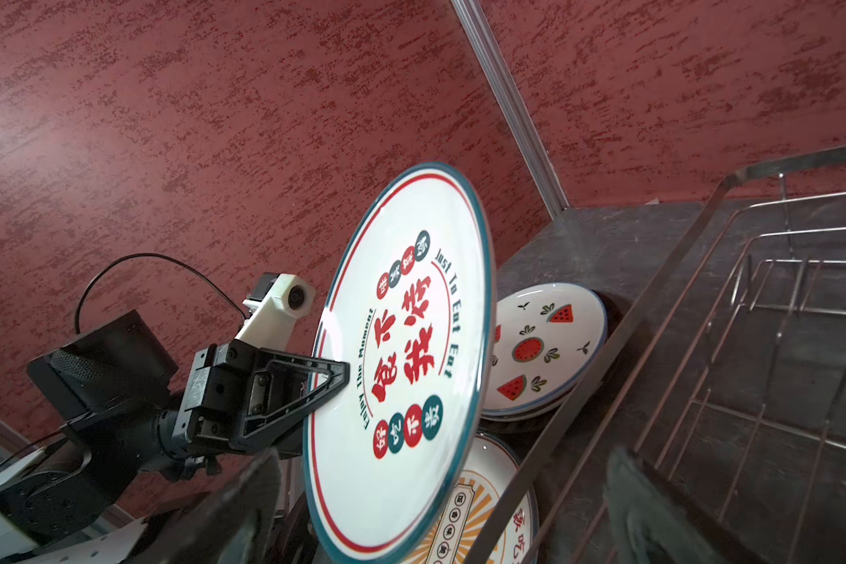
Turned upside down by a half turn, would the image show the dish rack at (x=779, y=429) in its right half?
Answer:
no
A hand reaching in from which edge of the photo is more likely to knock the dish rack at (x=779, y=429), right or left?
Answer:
right
